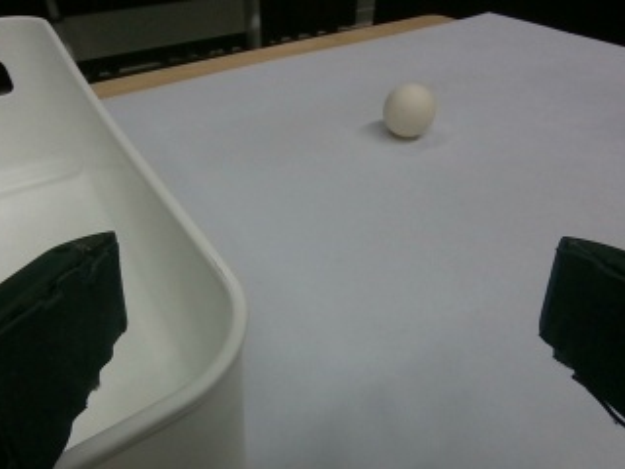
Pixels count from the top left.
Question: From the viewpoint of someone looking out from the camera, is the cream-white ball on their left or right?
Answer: Right

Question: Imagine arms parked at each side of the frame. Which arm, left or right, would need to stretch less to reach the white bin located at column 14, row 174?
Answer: Left

